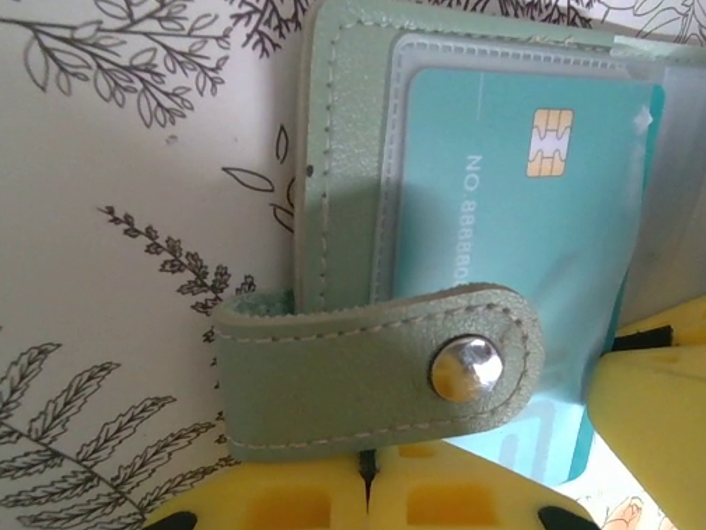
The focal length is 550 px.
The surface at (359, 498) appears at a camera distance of 3 inches.
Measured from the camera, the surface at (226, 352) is 3 inches away.
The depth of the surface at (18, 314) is 3 inches.
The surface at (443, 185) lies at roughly 3 inches from the camera.
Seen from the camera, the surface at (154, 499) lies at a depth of 3 inches.
